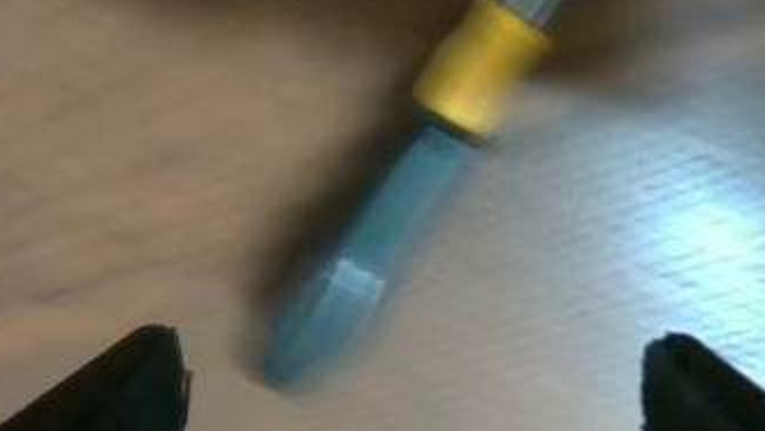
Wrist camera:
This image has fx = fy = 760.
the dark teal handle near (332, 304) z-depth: 16.4cm
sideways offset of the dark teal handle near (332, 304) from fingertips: left: 1.8cm
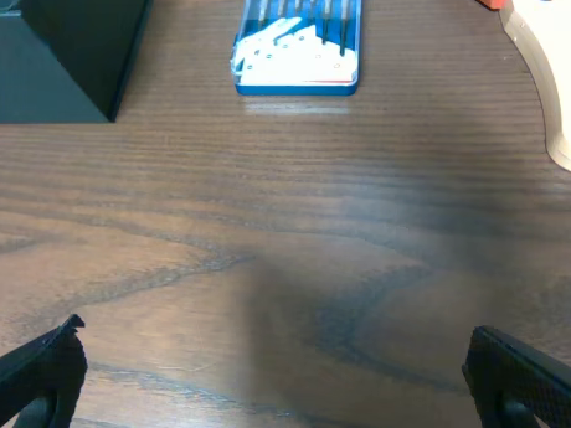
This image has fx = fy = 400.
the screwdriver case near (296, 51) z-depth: 23.4cm
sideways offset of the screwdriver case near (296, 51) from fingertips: right: 1.3cm
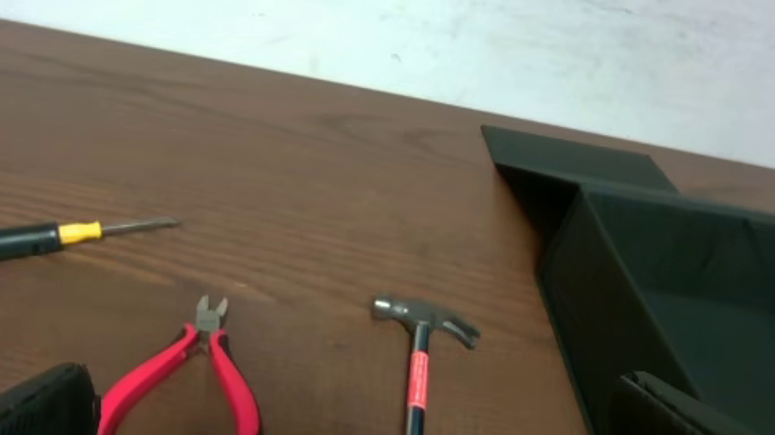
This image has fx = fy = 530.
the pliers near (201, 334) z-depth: 28.9cm
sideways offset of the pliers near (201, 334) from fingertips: left: 8.4cm
